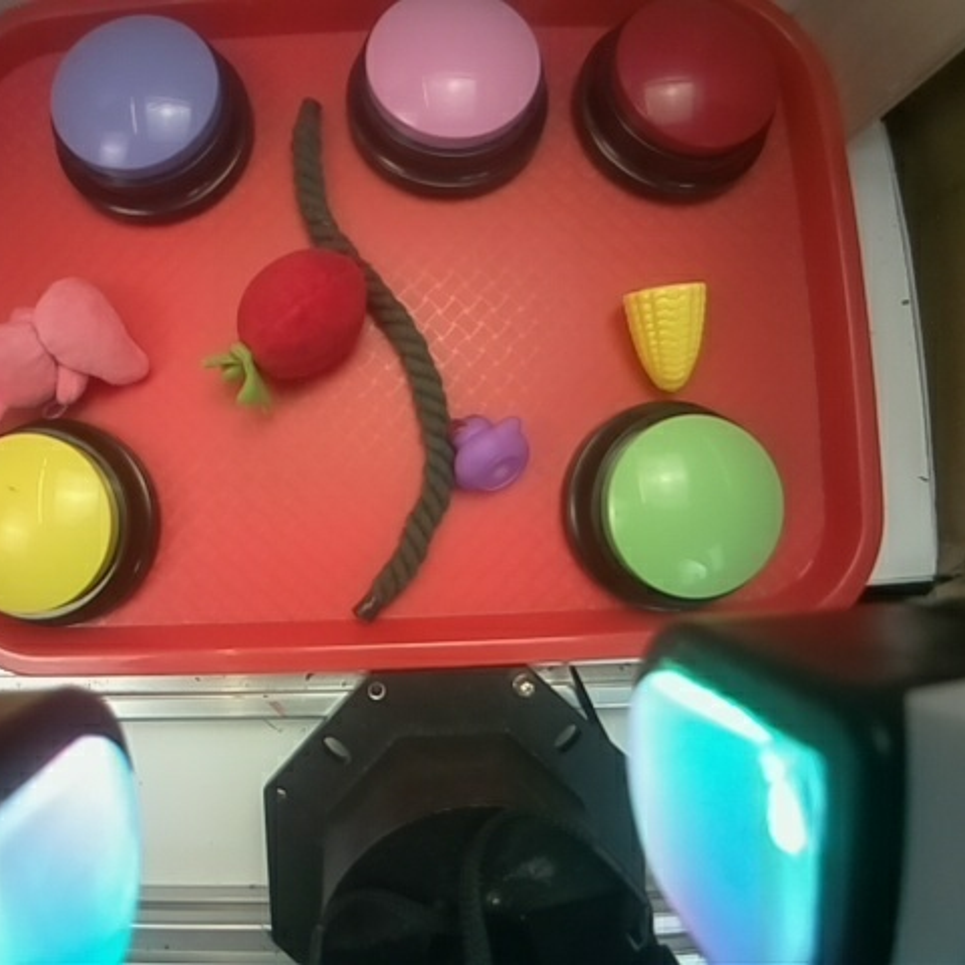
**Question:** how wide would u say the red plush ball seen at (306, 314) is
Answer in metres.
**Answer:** approx. 0.056 m

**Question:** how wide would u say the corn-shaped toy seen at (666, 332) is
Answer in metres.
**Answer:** approx. 0.029 m

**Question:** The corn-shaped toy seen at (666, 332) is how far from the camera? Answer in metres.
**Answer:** approx. 0.272 m

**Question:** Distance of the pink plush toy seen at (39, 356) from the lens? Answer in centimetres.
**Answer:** approx. 27.0 cm

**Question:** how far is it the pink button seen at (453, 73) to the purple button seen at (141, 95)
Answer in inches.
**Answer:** approx. 5.1 in

